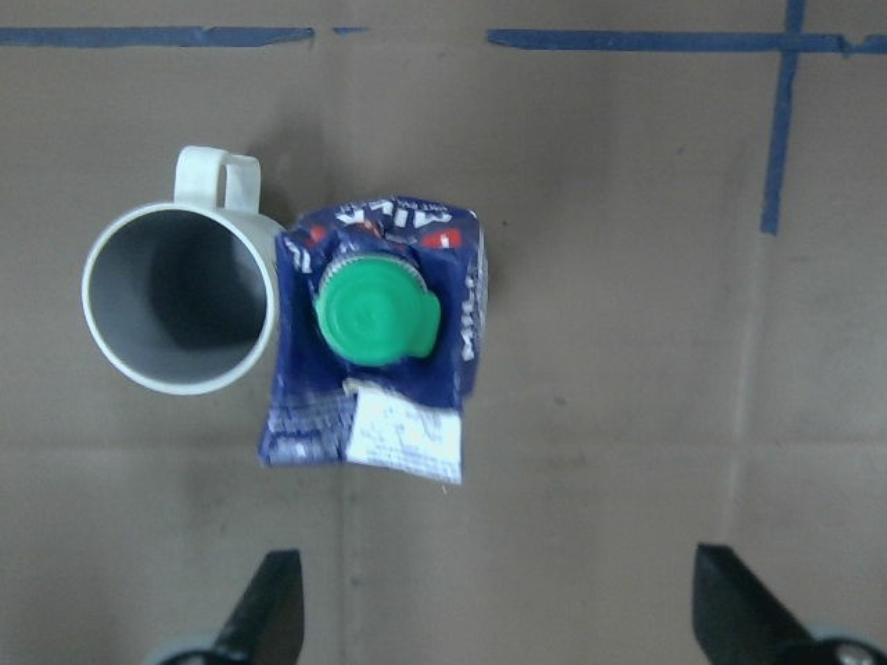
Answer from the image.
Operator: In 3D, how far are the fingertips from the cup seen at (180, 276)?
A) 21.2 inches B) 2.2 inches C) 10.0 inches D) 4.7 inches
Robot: C)
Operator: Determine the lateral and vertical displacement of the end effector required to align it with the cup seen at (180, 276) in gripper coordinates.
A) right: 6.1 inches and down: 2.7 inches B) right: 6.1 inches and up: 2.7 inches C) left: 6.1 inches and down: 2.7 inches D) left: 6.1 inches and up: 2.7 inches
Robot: D)
